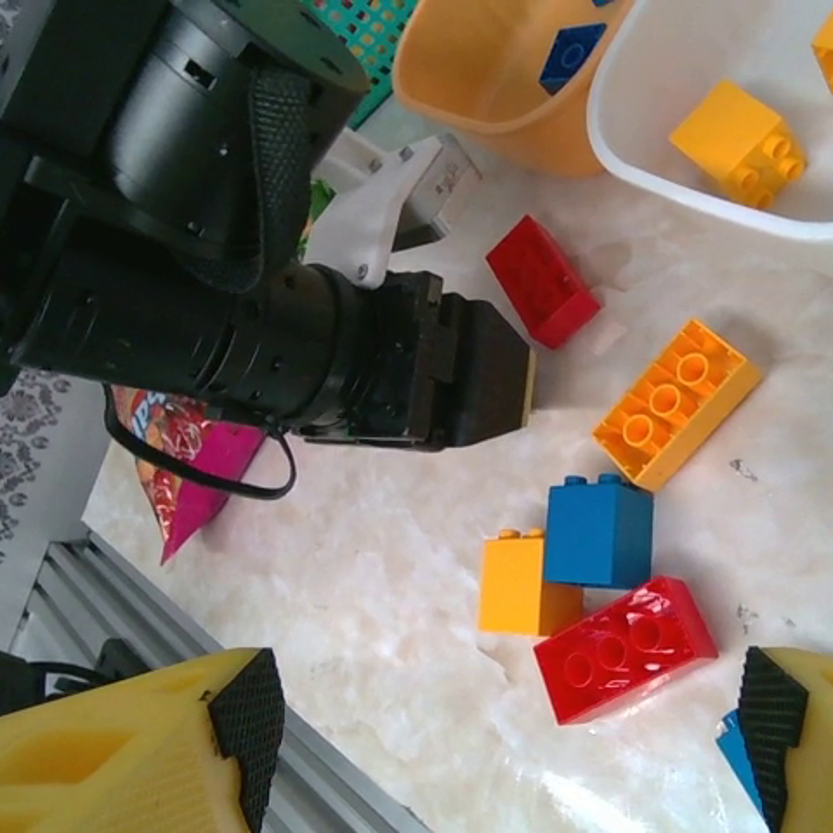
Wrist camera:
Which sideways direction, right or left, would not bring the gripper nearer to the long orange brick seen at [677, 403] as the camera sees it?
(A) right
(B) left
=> (B)
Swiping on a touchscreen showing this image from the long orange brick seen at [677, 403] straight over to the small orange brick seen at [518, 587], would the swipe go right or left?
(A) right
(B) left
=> (B)
